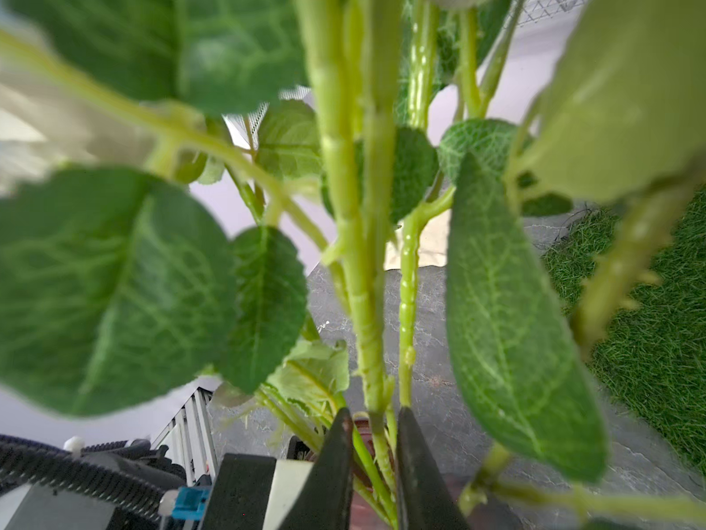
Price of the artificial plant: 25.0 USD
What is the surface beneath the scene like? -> A grey, stone-like surface
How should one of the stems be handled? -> It should be grasped gently so that the stem and its leaves are not bent or torn.
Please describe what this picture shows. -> The picture shows a close view of light green stems with thorn-like bumps and broad green leaves, with the dark jaws of a gripper at the bottom and a grey surface and a patch of grass-like material behind them.
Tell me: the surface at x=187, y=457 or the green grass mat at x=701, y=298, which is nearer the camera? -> The green grass mat at x=701, y=298.
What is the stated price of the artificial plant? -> The stated price is 25.0 USD.
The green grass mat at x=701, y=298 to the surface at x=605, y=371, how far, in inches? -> 4.0 inches.
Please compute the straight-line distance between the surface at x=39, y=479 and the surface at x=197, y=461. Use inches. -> 21.4 inches.
